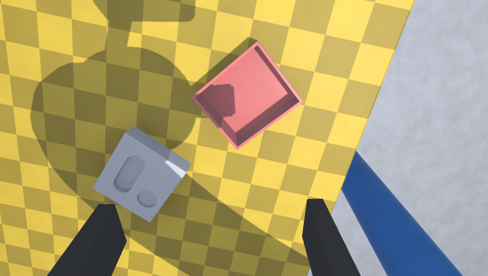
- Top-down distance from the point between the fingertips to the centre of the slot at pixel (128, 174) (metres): 0.125
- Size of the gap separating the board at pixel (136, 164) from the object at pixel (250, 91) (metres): 0.055
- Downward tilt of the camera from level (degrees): 69
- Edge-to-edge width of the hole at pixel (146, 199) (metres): 0.020
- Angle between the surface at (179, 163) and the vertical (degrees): 1
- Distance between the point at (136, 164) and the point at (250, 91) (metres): 0.131
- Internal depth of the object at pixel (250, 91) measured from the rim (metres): 0.024
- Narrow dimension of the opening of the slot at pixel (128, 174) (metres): 0.018
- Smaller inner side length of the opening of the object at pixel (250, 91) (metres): 0.055
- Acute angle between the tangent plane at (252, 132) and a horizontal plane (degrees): 89
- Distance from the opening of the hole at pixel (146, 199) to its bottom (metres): 0.004
